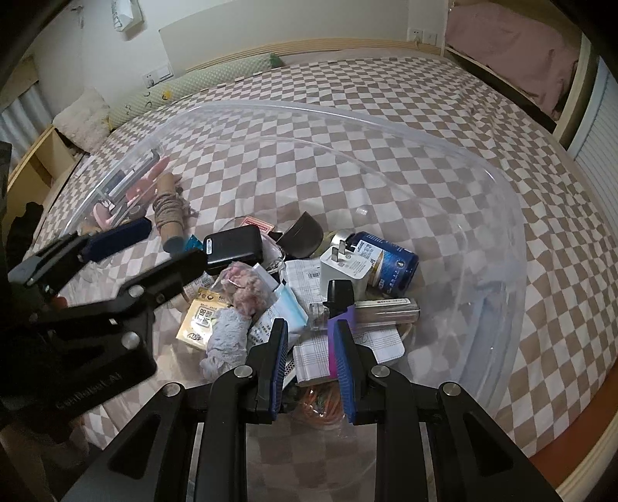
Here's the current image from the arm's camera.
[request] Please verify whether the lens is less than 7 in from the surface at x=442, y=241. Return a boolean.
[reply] false
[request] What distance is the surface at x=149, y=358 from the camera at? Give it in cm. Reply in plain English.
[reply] From the lens, the surface at x=149, y=358 is about 6.6 cm away.
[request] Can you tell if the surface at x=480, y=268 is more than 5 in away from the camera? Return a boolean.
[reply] true
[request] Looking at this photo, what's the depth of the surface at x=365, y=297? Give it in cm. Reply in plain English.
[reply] The distance from the camera to the surface at x=365, y=297 is 22.5 cm.
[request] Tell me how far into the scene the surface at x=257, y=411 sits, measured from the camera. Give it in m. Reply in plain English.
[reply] The surface at x=257, y=411 appears at a camera distance of 0.064 m.
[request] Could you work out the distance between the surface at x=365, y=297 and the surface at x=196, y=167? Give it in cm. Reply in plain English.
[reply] The Euclidean distance from the surface at x=365, y=297 to the surface at x=196, y=167 measures 48.3 cm.
